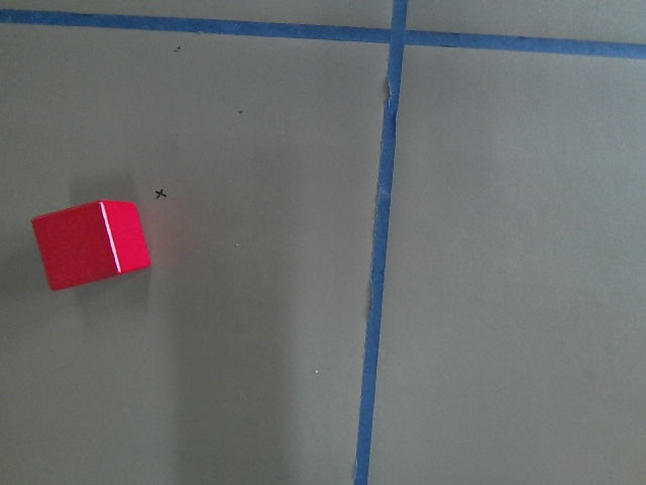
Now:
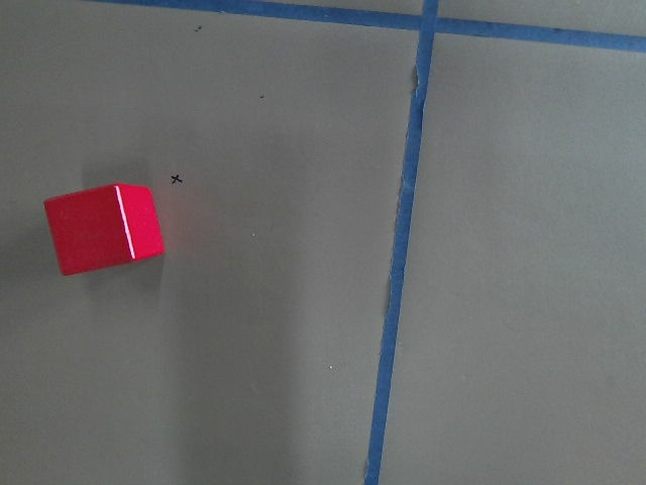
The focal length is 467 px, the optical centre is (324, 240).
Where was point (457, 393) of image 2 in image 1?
[441, 392]
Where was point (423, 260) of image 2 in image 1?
[402, 263]
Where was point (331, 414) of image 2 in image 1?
[319, 418]
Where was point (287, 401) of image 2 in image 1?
[275, 406]
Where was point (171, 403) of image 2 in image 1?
[161, 413]
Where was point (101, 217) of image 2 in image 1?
[87, 233]
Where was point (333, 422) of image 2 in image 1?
[321, 426]
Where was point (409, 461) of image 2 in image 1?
[396, 461]
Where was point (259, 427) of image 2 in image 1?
[249, 433]
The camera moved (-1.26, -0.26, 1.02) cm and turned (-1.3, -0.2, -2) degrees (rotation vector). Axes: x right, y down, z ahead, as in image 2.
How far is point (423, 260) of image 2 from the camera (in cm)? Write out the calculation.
Match in image 1: (402, 263)
Lens distortion: small
With the camera's turn undone = (402, 263) rotated by (1.3, 0.2, 2) degrees = (403, 255)
Parallax in x = 403 - 423 = -20 px
Pixels from centre = 403 - 324 = 79 px
Depth = (focal length * move right - pixels from centre * move ahead) / parallax = (467 * (-1.26) - 79 * 1.02) / (-20) = (-588.42 - 80.58) / (-20) = -669 / (-20) = 33.5 cm
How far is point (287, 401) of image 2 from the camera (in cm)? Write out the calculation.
Match in image 1: (275, 406)
Lens distortion: small
With the camera's turn undone = (275, 406) rotated by (1.3, 0.2, 2) degrees = (271, 392)
Parallax in x = 271 - 287 = -16 px
Pixels from centre = 271 - 324 = -53 px
Depth = (focal length * move right - pixels from centre * move ahead) / parallax = (467 * (-1.26) - (-53) * 1.02) / (-16) = (-588.42 - (-54.06)) / (-16) = -534.36 / (-16) = 33.4 cm
